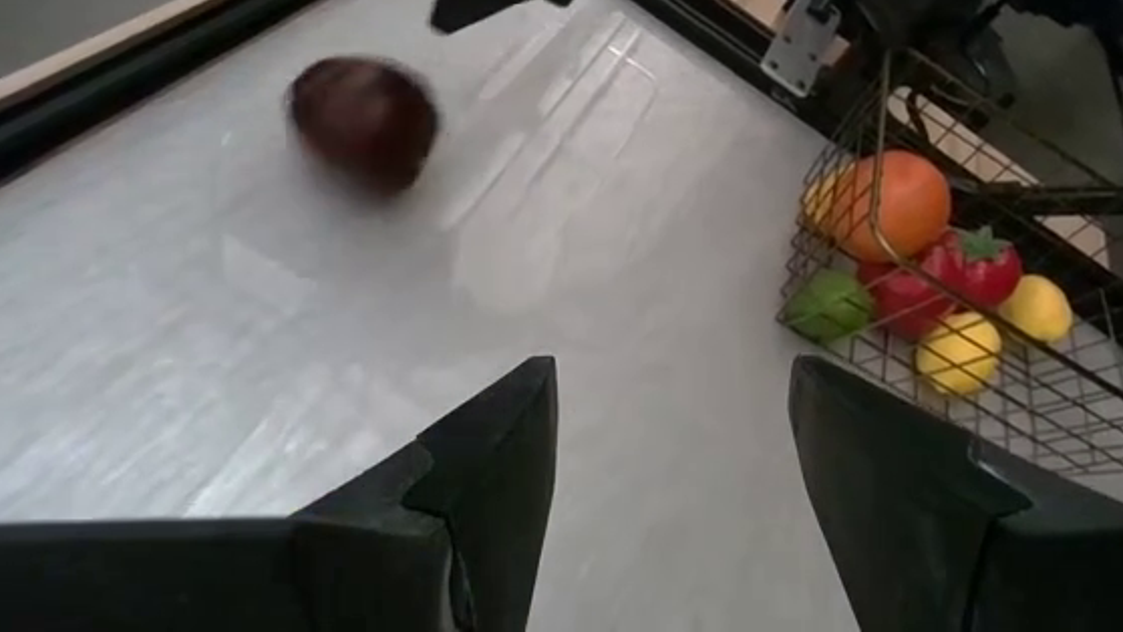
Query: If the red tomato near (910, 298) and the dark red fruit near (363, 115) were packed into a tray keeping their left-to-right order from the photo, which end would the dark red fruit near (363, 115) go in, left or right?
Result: Left.
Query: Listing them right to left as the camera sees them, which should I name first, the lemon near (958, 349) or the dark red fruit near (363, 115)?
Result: The lemon.
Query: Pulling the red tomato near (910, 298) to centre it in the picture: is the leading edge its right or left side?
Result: Left.
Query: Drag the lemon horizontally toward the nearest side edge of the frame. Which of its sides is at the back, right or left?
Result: Left.
